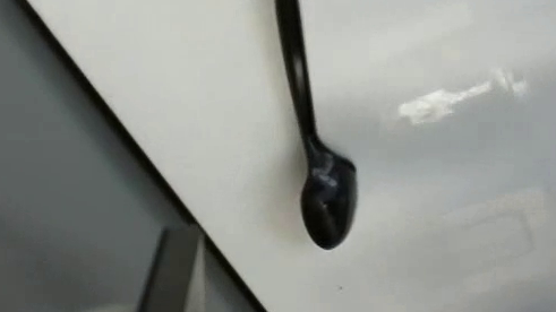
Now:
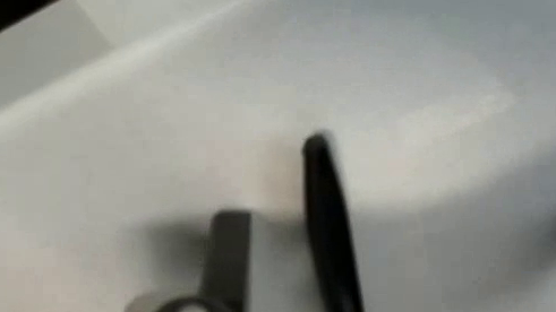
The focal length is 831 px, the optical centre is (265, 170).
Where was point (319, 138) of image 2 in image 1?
out of view
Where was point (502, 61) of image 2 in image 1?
out of view
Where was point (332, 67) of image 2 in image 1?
out of view
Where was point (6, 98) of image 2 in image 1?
out of view
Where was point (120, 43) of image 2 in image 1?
out of view
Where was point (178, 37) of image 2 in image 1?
out of view
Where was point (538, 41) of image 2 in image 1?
out of view
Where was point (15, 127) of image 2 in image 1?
out of view
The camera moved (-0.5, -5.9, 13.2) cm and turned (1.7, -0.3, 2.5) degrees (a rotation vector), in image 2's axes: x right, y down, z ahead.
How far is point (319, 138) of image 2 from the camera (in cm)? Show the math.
Same point in image 1: out of view, so can't triangulate
Depth by eye: about 15.0 cm
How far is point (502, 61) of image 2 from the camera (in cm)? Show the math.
Same point in image 1: out of view, so can't triangulate
Depth by eye: about 14.2 cm
